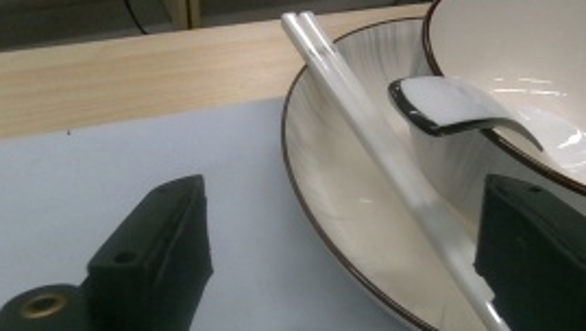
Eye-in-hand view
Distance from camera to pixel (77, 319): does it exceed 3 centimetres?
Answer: Yep.
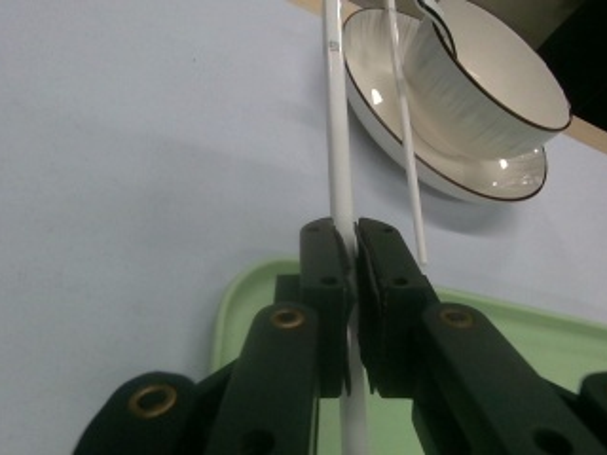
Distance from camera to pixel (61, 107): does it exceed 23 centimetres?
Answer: Nope.
